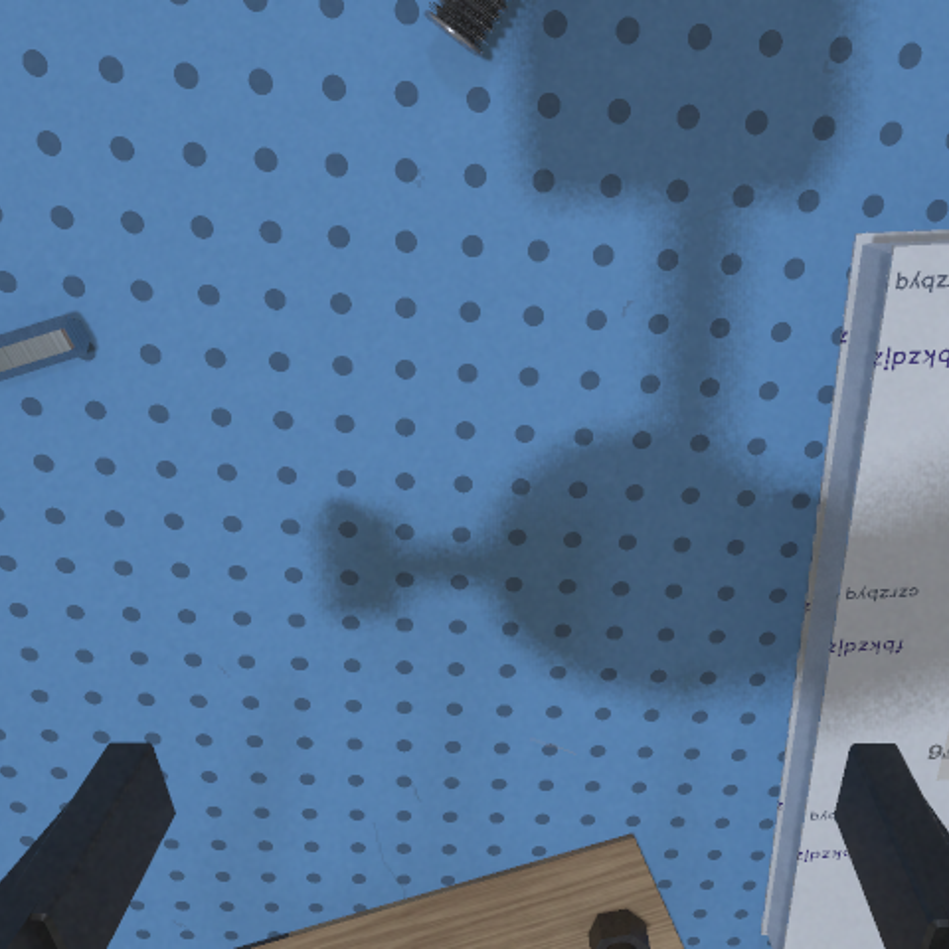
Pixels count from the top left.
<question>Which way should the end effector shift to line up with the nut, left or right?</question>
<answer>right</answer>
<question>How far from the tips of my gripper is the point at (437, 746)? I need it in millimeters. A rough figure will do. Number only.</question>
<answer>112</answer>
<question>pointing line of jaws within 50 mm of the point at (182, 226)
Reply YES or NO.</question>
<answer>NO</answer>
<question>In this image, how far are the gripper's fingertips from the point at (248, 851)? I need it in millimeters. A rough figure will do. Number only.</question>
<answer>158</answer>
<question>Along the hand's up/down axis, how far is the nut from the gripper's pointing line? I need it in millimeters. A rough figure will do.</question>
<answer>down: 144</answer>
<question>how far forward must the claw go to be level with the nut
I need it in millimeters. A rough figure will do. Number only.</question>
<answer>68</answer>
